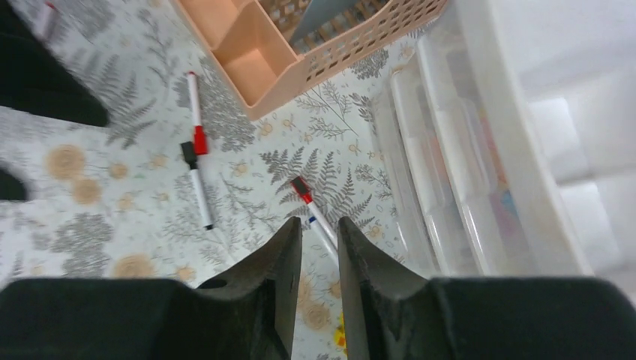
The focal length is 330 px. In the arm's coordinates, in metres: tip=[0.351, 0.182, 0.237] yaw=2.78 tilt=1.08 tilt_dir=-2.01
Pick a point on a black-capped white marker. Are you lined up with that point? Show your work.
Black-capped white marker: pixel (186, 146)
Where the gripper would land if lowered straight down: (290, 239)
Error right in the image ≈ -0.121 m
Error up in the image ≈ 0.103 m
Image right, in the arm's axes = (cos(yaw), sin(yaw)) = (cos(2.78), sin(2.78)) = (-0.935, 0.354)
Image up, in the arm's axes = (-sin(yaw), cos(yaw)) = (-0.354, -0.935)
Move = error right × image right + error up × image up = -0.121 × (-0.935, 0.354) + 0.103 × (-0.354, -0.935) = (0.077, -0.139) m
Goal = tip + move = (0.351, 0.182) + (0.077, -0.139) = (0.428, 0.043) m
Distance to move = √(0.077² + (-0.139)²) = 0.159 m
Lined up (within 0.02 m)? 0.159 ≥ 0.02, so no
